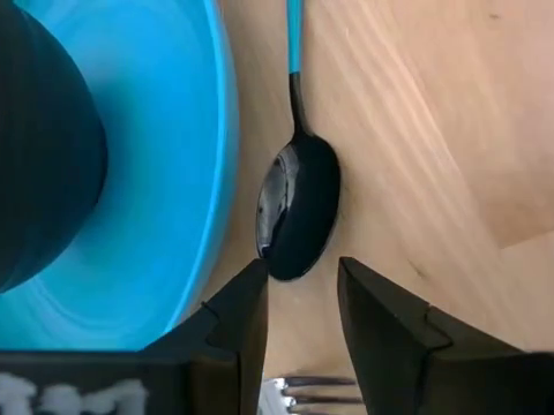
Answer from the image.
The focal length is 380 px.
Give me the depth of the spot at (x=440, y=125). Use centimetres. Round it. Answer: 12cm from the camera.
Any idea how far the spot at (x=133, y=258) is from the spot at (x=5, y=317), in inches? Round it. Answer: I get 4in.
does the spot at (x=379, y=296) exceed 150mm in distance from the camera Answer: no
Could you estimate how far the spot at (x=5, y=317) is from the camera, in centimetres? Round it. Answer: Close to 22cm.
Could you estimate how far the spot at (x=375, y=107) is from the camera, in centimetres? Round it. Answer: 13cm.
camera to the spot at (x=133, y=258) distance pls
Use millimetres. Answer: Roughly 187mm from the viewpoint.
